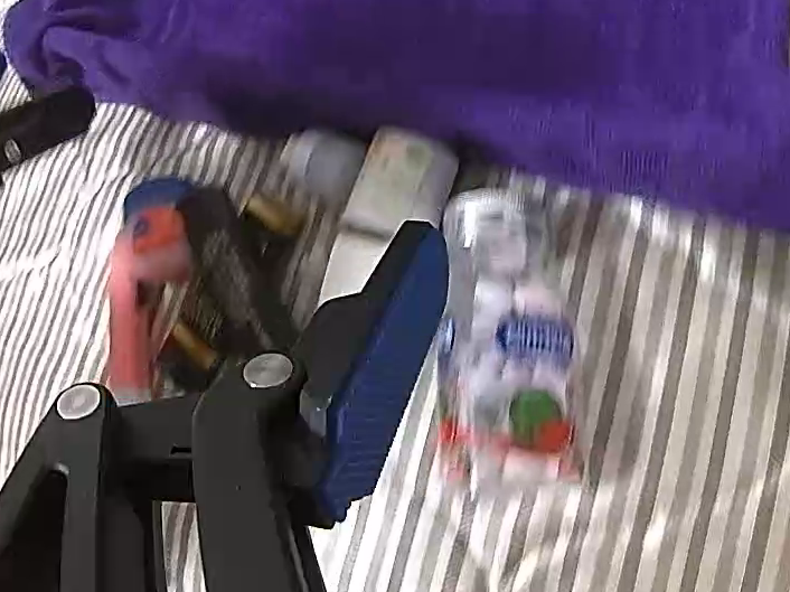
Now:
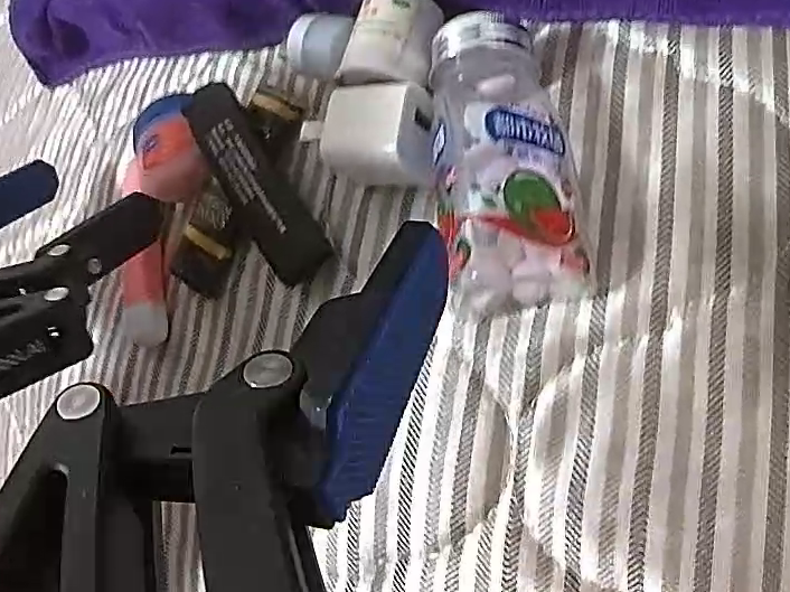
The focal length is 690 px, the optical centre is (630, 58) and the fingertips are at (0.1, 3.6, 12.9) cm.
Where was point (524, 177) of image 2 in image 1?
[531, 397]
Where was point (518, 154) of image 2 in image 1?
[527, 362]
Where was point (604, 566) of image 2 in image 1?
out of view
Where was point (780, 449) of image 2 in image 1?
out of view
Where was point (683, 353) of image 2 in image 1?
[662, 551]
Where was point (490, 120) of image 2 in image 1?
[503, 328]
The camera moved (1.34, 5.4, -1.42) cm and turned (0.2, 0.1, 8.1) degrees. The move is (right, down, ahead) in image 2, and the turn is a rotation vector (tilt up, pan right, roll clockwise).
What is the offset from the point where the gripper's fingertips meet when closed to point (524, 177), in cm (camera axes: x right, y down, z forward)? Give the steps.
In image 1: (531, 397)
Lens distortion: too large to triangulate
Estimated depth ≈ 16.4 cm
Right of the camera = (x - centre x) · depth / focal length = (524 - 630) · 16.4 / 690 = -2.5 cm
Down from the camera = (y - centre y) · depth / focal length = (177 - 58) · 16.4 / 690 = 2.8 cm
Offset = (right, down, depth) - fingertips = (-2.5, 2.8, 16.4) - (0.1, 3.6, 12.9) = (-2.6, -0.8, 3.5) cm
Between the fingers? no
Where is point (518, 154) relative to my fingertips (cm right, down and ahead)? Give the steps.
In image 1: (527, 362)
Lens distortion: too large to triangulate
Estimated depth ≈ 16.8 cm
Right of the camera = (x - centre x) · depth / focal length = (518 - 630) · 16.8 / 690 = -2.7 cm
Down from the camera = (y - centre y) · depth / focal length = (154 - 58) · 16.8 / 690 = 2.3 cm
Offset = (right, down, depth) - fingertips = (-2.7, 2.3, 16.8) - (0.1, 3.6, 12.9) = (-2.8, -1.3, 3.9) cm
Between the fingers? no
